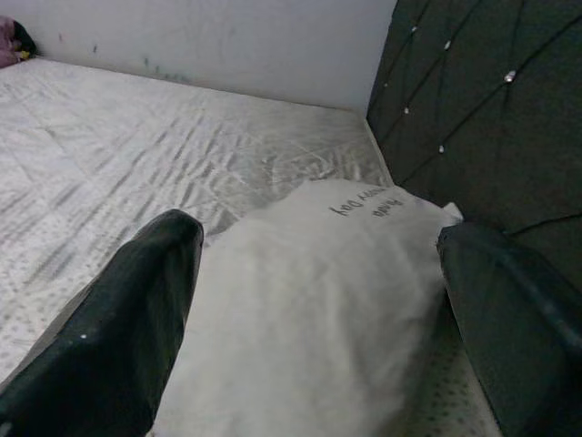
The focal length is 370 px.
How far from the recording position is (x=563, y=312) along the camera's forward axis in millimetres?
63

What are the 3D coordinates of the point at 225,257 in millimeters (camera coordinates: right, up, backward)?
(-81, -52, -460)

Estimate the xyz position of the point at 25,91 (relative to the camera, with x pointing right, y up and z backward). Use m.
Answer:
(-0.810, 0.376, -1.135)

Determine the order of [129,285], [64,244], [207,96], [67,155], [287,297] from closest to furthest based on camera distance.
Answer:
1. [129,285]
2. [287,297]
3. [64,244]
4. [67,155]
5. [207,96]

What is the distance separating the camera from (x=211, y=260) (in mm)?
463

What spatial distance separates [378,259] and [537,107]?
0.30m

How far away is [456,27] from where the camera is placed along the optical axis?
77.1cm

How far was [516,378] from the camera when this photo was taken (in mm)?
72

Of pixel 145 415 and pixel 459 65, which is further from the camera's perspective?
pixel 459 65

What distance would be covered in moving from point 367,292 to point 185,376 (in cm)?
20.9

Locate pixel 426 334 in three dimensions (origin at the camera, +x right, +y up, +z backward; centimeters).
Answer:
(16.0, -14.1, -44.0)

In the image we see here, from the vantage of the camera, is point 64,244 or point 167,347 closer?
point 167,347

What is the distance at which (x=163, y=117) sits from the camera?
44.62 inches

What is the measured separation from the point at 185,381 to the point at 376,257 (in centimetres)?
26.3

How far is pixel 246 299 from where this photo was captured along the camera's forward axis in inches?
15.45

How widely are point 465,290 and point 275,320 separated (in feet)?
0.98

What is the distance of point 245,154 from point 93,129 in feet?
1.35

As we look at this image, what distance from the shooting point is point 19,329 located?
1.626 feet

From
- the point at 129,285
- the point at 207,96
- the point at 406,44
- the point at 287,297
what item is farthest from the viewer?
the point at 207,96

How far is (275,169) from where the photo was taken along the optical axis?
97.9 cm

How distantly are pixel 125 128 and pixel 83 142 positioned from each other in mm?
132

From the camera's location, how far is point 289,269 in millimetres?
429

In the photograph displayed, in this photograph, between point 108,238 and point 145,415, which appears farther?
point 108,238
